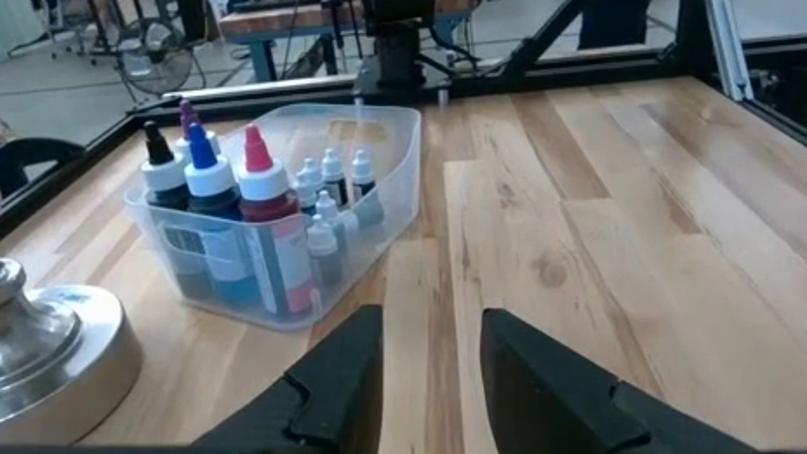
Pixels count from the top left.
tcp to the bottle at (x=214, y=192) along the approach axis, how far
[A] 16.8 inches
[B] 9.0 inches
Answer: [B] 9.0 inches
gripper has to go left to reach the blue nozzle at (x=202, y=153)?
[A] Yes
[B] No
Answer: [A] Yes
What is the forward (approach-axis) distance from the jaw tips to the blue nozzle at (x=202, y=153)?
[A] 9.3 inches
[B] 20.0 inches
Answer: [A] 9.3 inches
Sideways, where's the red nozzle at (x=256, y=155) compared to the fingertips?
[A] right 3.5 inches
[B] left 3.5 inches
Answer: [B] left 3.5 inches
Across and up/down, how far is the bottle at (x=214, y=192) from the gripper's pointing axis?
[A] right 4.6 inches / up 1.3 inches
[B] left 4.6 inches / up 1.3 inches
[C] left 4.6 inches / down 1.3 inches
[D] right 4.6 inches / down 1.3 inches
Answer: [C] left 4.6 inches / down 1.3 inches
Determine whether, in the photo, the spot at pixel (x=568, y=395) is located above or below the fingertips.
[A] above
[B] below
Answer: [B] below
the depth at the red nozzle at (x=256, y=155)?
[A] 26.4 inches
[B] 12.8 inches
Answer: [B] 12.8 inches
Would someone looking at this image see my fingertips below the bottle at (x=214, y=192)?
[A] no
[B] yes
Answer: [B] yes
